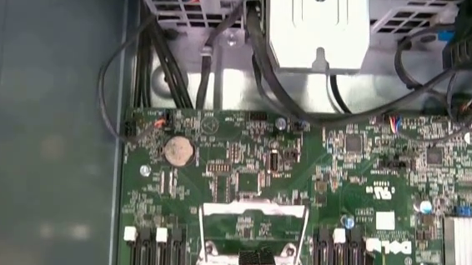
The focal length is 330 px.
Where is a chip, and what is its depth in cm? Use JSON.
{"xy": [354, 141], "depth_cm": 23.5}
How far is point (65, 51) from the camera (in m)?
0.16
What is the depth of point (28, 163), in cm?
13.2
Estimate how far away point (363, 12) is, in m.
0.16
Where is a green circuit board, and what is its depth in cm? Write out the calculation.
Location: (244, 179)
Endpoints: (121, 210), (443, 220)
Size in pixels = sqrt((443 - 121)^2 + (220 - 210)^2) = 322 px
Physical size: about 22.6 cm
Distance = focal length * physical size / size in pixels = 330 * 22.6 / 322 = 23.2 cm
